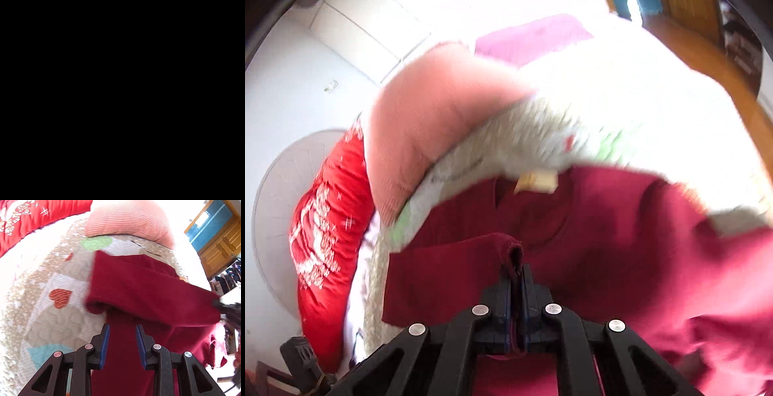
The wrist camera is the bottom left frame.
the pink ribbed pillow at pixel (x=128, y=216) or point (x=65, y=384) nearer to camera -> Point (x=65, y=384)
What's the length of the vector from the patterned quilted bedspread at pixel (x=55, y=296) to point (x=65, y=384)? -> 16.0 cm
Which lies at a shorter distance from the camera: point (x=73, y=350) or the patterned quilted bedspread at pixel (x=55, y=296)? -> Point (x=73, y=350)
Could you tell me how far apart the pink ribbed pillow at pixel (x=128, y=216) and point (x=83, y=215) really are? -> 24.6 cm
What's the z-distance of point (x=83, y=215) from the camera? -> 33.7 cm
